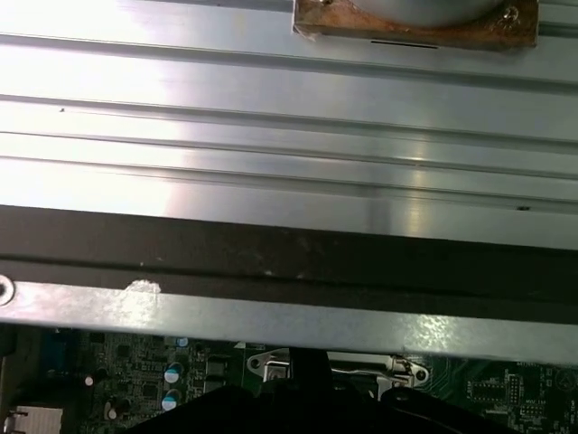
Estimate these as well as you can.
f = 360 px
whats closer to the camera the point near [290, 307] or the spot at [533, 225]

point near [290, 307]

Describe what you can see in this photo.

A ridged, silvery metal surface fills the upper part of the view, with a brown block holding a rounded grey object at the top edge. A dark band and a metal strip run across the middle. Below them is a green circuit board with small components and a metal bracket, partly hidden by dark shapes at the bottom edge.

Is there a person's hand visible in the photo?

No, there isn't.

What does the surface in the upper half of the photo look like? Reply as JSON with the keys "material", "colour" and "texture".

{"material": "metal", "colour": "silver", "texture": "ridged"}

